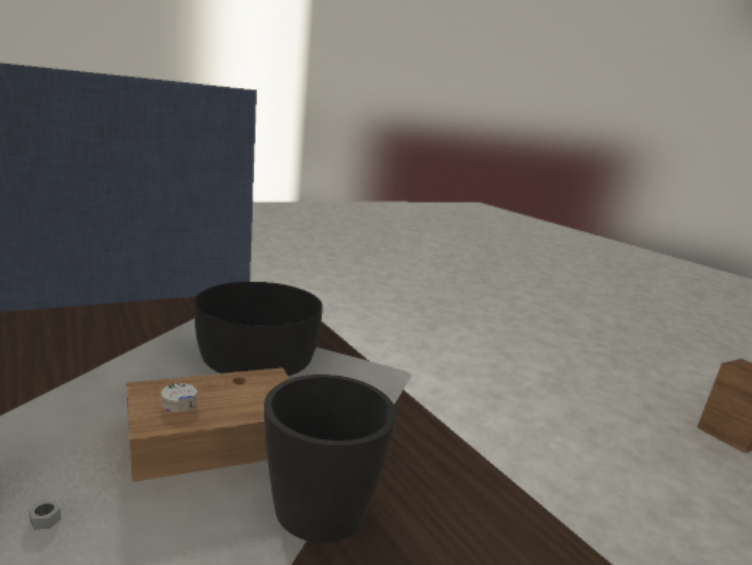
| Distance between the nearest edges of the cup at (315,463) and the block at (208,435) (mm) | 23 |
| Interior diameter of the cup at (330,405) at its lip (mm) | 76 |
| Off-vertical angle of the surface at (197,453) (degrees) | 0 |
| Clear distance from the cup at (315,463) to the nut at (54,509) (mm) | 133 |
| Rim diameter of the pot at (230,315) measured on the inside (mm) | 132 |
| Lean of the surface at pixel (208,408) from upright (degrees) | 90 |
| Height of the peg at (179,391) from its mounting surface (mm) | 10 |
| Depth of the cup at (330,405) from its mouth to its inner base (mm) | 75 |
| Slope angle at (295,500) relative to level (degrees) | 81 |
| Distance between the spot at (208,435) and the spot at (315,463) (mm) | 113 |
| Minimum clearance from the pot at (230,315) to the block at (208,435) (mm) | 35 |
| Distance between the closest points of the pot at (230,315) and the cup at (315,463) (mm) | 137 |
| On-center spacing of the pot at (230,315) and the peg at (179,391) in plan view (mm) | 174 |
